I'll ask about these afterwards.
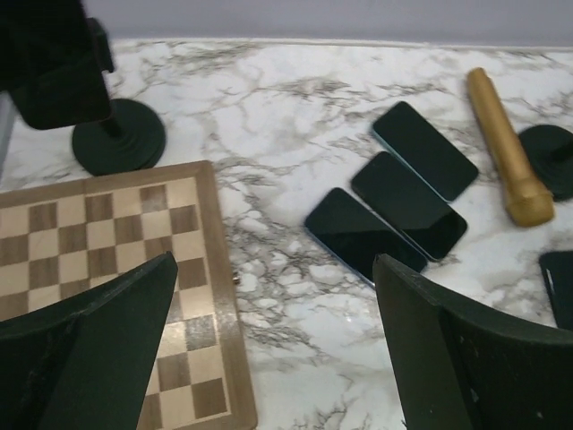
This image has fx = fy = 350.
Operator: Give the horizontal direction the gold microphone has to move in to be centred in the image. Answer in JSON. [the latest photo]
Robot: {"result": "left"}
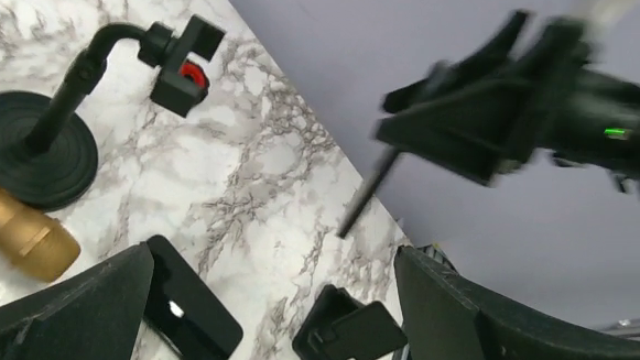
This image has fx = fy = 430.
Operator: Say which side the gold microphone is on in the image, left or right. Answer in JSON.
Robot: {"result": "left"}
